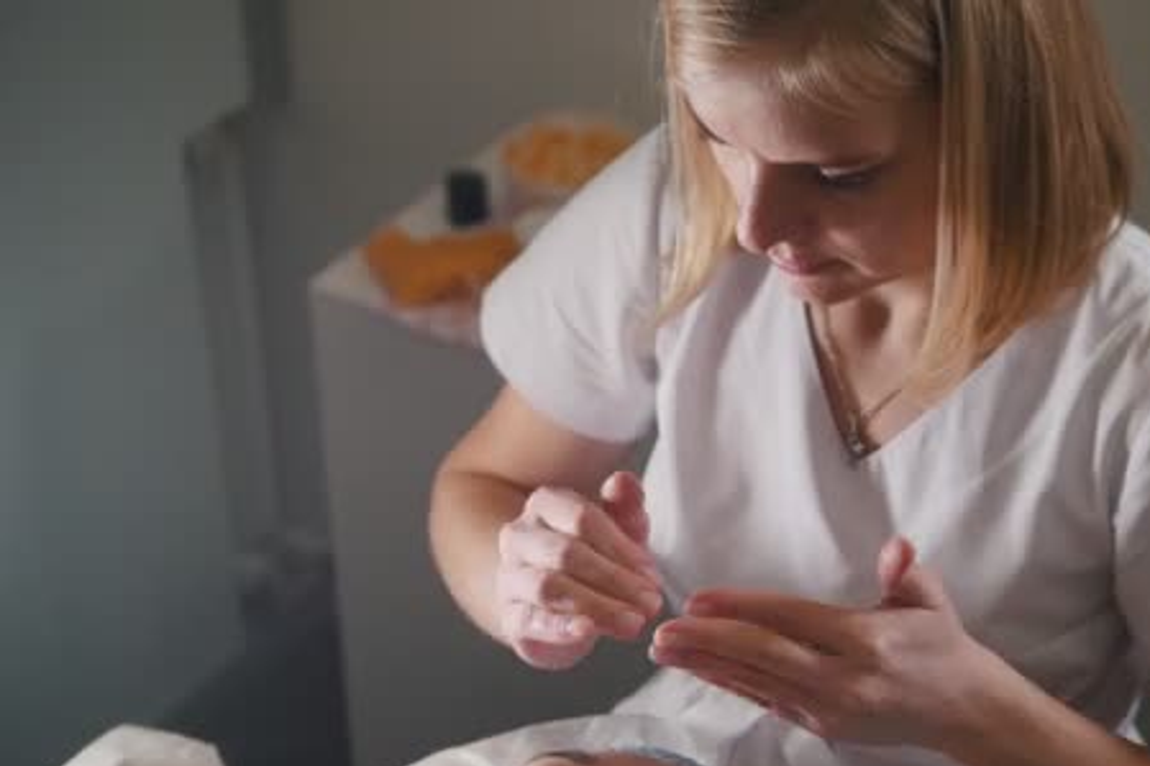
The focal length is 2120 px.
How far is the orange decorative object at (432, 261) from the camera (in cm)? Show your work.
Edge pixels: (362, 248), (521, 248)
Actual size ≈ 12.6 cm
Apparent size = 521 - 362 = 159 px
Depth = focal length × actual size / apparent size = 2120 × 12.6 / 159 = 168.0 cm
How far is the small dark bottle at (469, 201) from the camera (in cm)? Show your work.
Edge pixels: (466, 167), (466, 228)
Actual size ≈ 5.0 cm
Apparent size = 228 - 167 = 61 px
Depth = focal length × actual size / apparent size = 2120 × 5.0 / 61 = 173.8 cm
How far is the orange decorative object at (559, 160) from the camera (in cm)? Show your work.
Edge pixels: (501, 146), (630, 146)
Actual size ≈ 10.7 cm
Apparent size = 630 - 501 = 129 px
Depth = focal length × actual size / apparent size = 2120 × 10.7 / 129 = 175.8 cm
